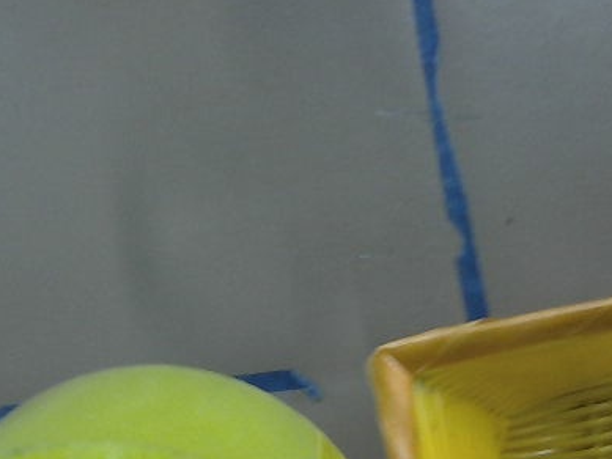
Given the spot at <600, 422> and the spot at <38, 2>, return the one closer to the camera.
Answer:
spot at <600, 422>
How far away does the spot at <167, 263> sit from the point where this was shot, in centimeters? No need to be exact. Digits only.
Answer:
38
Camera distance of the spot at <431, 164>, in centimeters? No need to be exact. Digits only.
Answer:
34
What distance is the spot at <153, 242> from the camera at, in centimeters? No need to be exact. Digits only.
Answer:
38
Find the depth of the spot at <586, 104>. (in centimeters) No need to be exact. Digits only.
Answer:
32
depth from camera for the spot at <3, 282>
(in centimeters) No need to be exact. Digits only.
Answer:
41
